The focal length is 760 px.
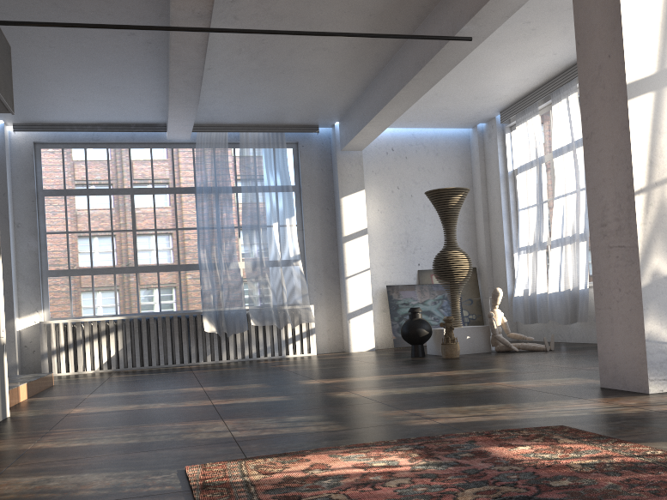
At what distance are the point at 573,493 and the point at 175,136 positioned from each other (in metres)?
11.2

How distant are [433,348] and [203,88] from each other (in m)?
4.90

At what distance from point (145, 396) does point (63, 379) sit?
14.1 ft

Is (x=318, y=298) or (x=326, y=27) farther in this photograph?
(x=318, y=298)

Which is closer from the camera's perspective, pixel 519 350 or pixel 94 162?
pixel 519 350

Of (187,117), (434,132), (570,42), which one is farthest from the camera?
(434,132)

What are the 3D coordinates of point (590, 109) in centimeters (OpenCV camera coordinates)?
(181, -99, 532)

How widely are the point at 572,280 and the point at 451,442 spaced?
26.1 feet

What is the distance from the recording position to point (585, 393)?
16.4ft

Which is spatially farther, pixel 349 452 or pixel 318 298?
pixel 318 298

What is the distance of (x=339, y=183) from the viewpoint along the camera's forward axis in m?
13.3

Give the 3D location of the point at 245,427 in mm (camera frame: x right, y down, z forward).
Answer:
(-523, 1065, 4547)

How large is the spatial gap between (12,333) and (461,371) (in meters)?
7.67

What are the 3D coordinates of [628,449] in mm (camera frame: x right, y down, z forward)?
(1200, 811, 2978)

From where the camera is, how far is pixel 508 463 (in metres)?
2.85

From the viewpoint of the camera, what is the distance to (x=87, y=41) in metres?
9.08

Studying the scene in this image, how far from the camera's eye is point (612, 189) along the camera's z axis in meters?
5.07

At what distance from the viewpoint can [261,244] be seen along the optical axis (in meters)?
12.9

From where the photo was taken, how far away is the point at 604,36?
16.8 ft

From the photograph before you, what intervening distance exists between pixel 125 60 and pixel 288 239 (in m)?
4.33

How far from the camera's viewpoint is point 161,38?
9.07 m

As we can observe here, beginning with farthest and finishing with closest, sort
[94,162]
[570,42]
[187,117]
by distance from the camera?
[94,162] > [187,117] > [570,42]

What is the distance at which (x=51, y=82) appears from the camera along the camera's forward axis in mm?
10472
